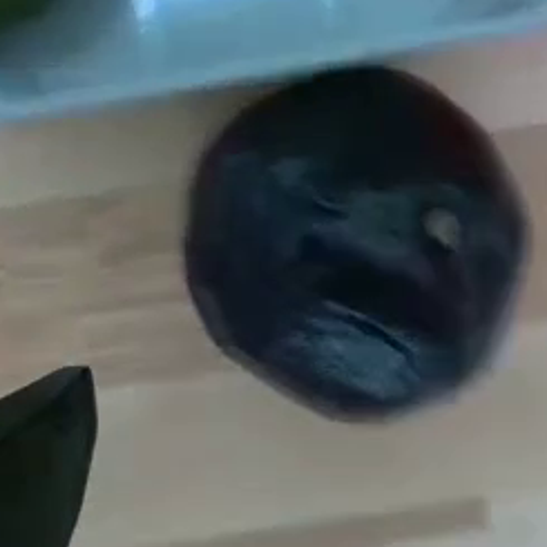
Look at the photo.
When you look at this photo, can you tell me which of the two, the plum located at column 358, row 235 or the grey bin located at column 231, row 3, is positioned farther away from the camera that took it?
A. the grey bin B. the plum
A
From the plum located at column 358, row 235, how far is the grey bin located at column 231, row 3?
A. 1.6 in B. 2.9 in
B
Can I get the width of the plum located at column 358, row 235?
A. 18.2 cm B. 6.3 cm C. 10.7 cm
B
